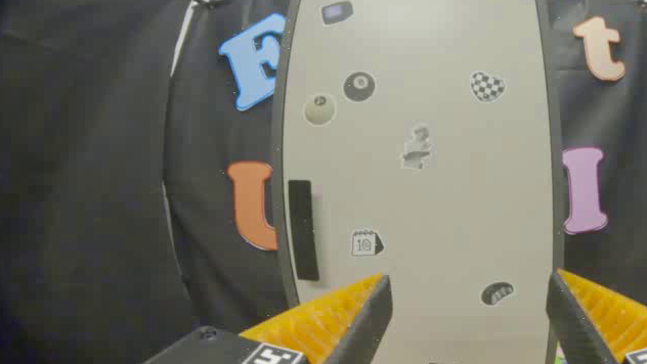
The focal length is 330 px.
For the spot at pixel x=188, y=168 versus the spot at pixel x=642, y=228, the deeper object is the spot at pixel x=188, y=168.
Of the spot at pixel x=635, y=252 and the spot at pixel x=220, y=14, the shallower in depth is the spot at pixel x=635, y=252.
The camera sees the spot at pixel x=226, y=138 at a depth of 98.6 centimetres.
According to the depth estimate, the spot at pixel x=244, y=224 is 98.0 centimetres from the camera.
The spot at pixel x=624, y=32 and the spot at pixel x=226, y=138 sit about 129.1 centimetres from each other.
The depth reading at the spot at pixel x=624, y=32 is 56.7 centimetres.
